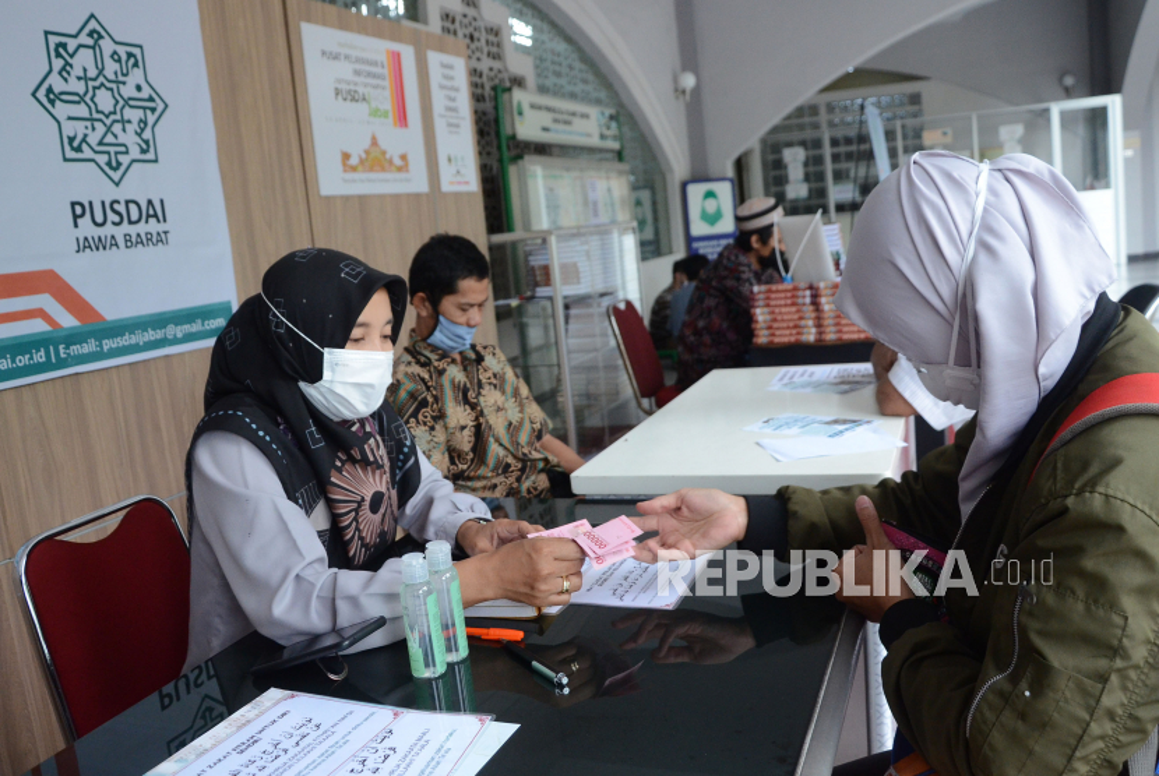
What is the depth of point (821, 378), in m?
2.93
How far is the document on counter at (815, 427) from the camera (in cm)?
230.5
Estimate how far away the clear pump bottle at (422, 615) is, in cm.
115.0
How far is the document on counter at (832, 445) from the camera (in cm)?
207.6
